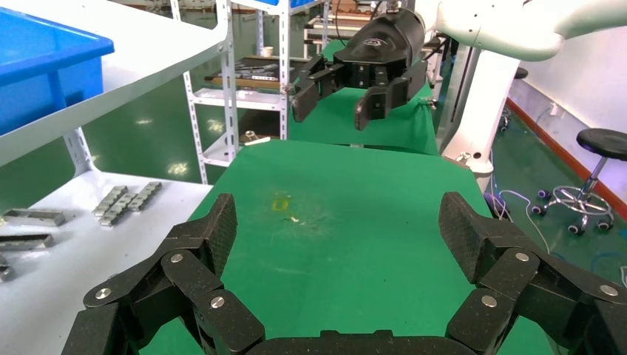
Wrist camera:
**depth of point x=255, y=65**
Point x=255, y=65 sits about 79.6 inches away.

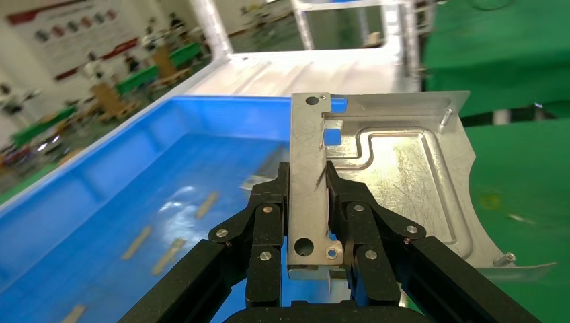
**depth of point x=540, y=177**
Point x=540, y=177 sits about 23.0 inches away.

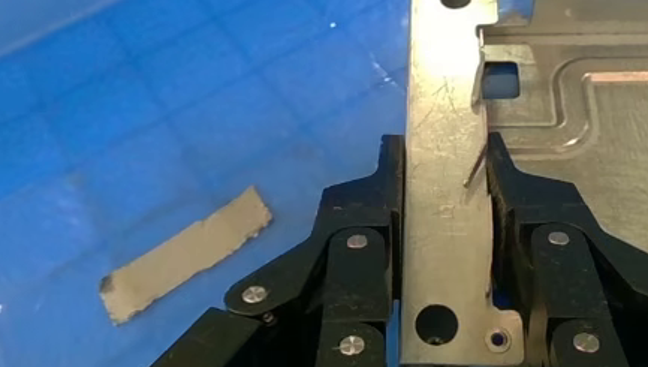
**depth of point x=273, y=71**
Point x=273, y=71 sits about 14.2 inches away.

